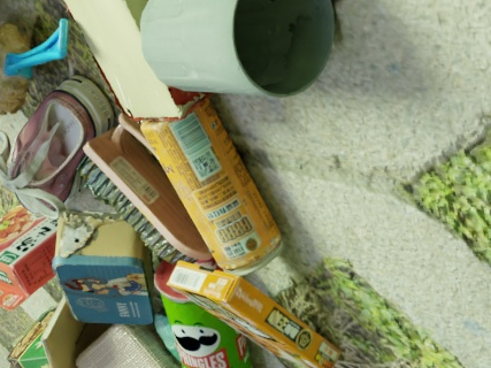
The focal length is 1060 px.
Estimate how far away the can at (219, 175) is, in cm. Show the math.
Endpoints: (171, 118), (254, 268)
True size ≈ 13.7 cm
Size in the image = √((254 − 171)² + (268 − 118)²) = 171 px
Depth = focal length × true size / size in the image = 1060 × 13.7 / 171 = 84.9 cm
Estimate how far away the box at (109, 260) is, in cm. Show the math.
Endpoints: (102, 213), (102, 324)
True size ≈ 10.8 cm
Size in the image = 324 − 213 = 111 px
Depth = focal length × true size / size in the image = 1060 × 10.8 / 111 = 103.1 cm
